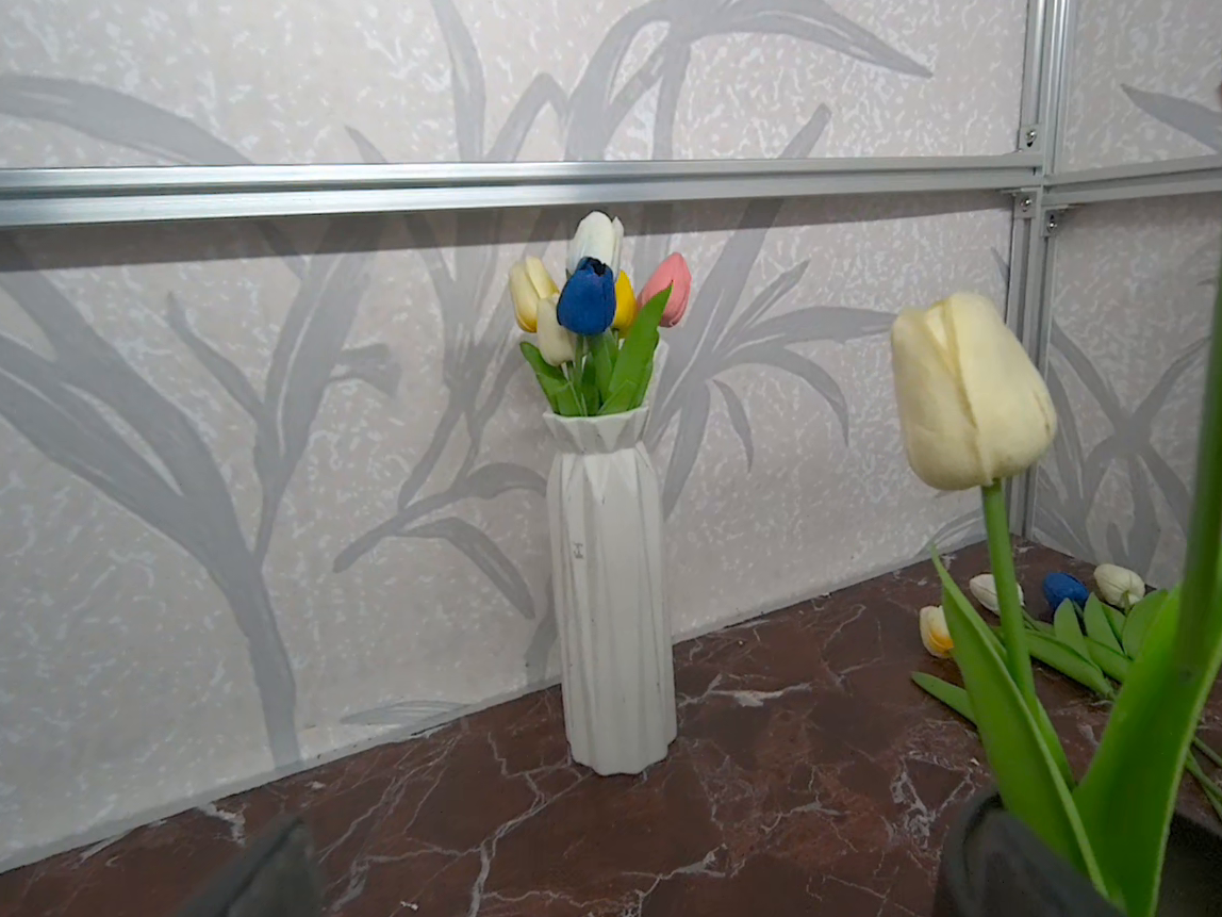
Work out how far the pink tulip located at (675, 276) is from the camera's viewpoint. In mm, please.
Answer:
About 476 millimetres.
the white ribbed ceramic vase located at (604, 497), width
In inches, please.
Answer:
About 2.9 inches.
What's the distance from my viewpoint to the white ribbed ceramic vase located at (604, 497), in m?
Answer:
About 0.457 metres.
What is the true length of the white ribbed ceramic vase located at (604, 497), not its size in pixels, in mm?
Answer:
About 239 millimetres.
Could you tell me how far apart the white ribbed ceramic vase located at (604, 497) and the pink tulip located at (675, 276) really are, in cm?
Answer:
About 14.5 centimetres.
